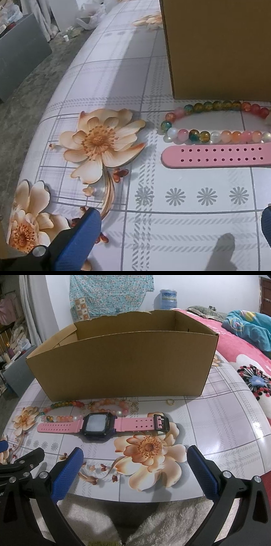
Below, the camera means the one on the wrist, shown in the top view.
The range from the camera to the table at (x=197, y=234) is 12.6 centimeters.
The distance from the camera to the surface at (x=214, y=108) is 18.3 centimeters.
The depth of the surface at (x=104, y=75) is 25.3 centimeters.
The distance separating the table at (x=197, y=234) and the surface at (x=140, y=147) is roughly 8.8 centimeters.
